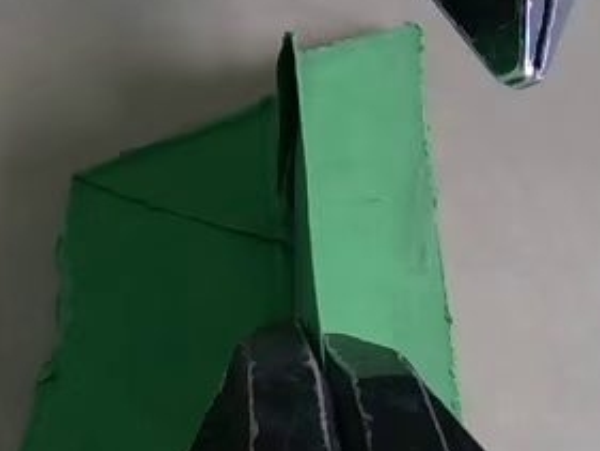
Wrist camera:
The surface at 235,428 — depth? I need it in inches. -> about 2.8 inches
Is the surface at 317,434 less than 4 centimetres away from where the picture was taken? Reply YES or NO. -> NO
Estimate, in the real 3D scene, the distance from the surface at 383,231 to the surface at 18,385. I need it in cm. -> about 6.7 centimetres
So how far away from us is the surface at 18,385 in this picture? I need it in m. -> about 0.118 metres
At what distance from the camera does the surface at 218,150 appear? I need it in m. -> about 0.141 metres
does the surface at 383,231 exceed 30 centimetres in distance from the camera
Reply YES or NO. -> NO
